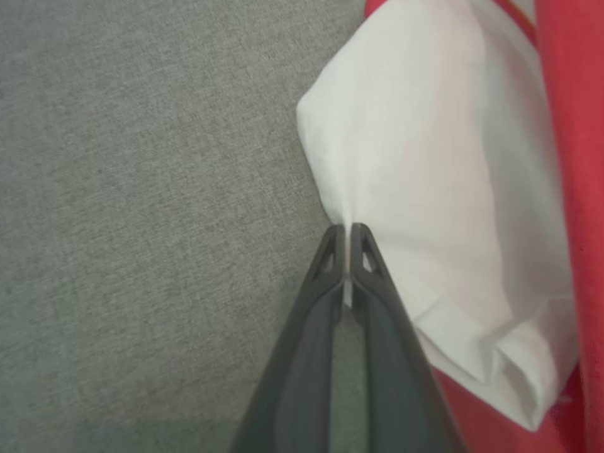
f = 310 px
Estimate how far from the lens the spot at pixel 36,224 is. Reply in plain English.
The distance from the camera to the spot at pixel 36,224 is 12.1 cm.
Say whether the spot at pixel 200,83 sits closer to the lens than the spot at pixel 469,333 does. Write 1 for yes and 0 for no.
0
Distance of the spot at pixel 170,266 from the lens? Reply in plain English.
The z-distance from the camera to the spot at pixel 170,266 is 11.4 cm.
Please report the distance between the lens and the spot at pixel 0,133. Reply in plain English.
Looking through the camera, the spot at pixel 0,133 is about 13.1 cm away.
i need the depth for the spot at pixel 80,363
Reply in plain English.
Relative to the camera, the spot at pixel 80,363 sits at a depth of 11.1 cm.
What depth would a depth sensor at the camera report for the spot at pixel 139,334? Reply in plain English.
The camera's distance to the spot at pixel 139,334 comes out to 11.1 cm.
